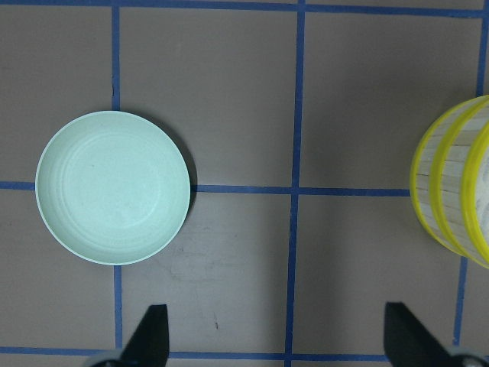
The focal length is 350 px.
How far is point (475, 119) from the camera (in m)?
0.390
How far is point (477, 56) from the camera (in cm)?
47.1
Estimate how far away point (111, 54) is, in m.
0.469
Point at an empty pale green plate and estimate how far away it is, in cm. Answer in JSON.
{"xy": [114, 187], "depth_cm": 48.2}
